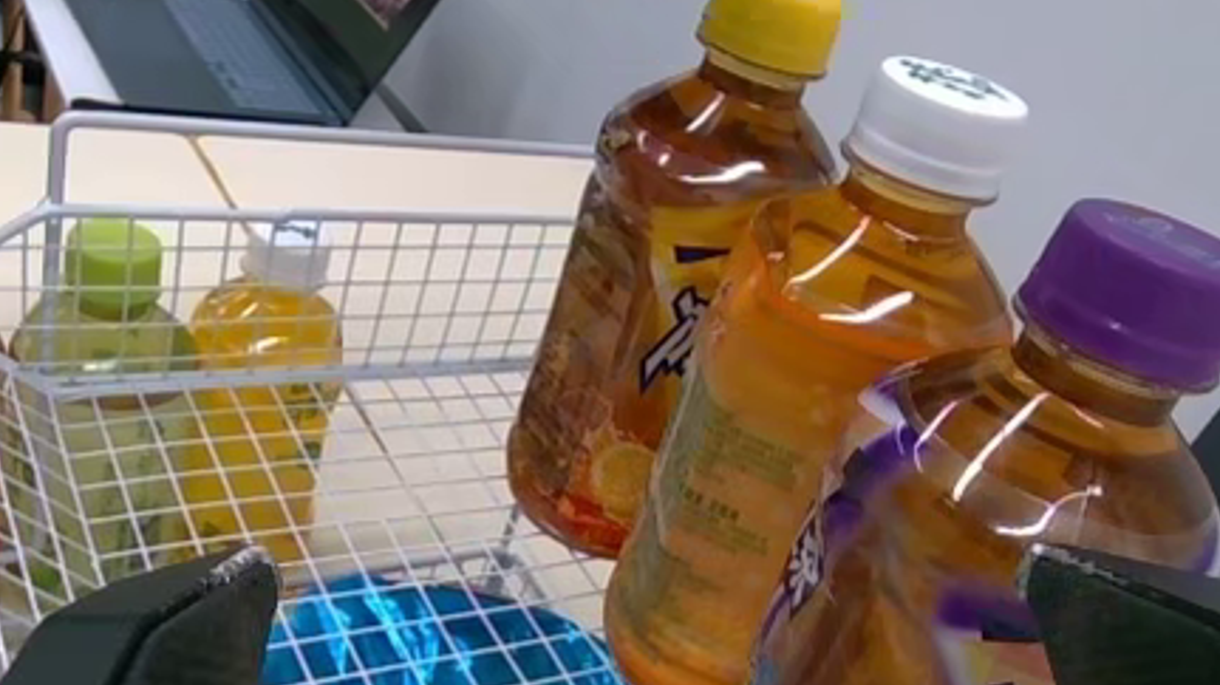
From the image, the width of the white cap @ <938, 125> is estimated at 0.028 m.
